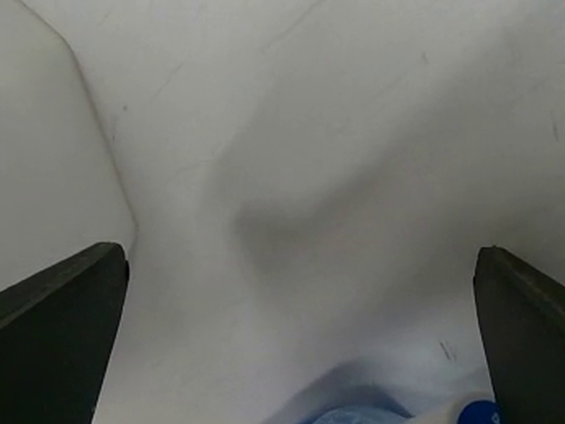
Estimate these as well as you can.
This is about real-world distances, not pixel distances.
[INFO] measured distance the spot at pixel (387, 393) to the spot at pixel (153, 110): 0.11 meters.
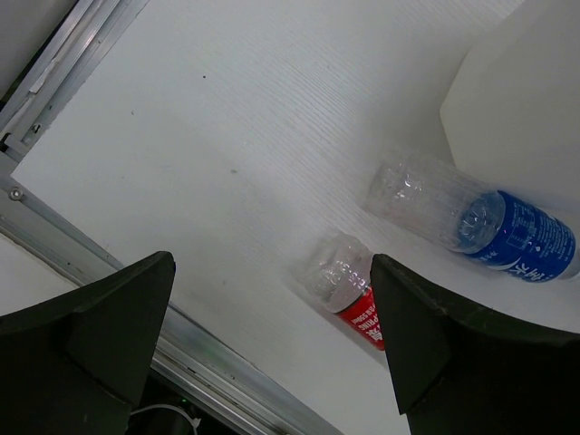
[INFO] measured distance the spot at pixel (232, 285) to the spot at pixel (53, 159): 0.20 meters.
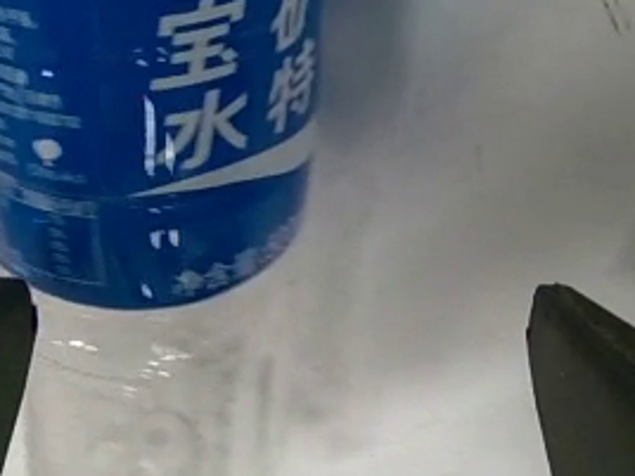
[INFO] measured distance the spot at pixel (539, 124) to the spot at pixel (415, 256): 0.05 meters.
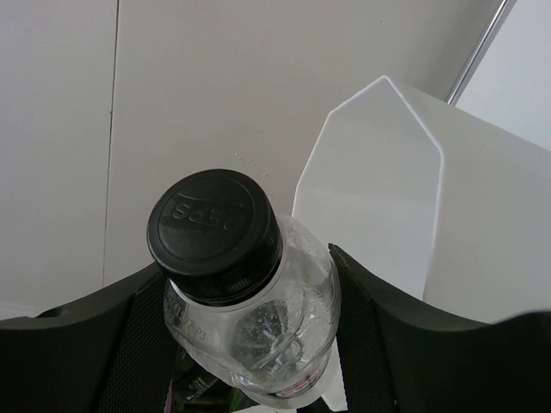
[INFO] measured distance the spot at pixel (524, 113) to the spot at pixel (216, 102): 0.45 meters.
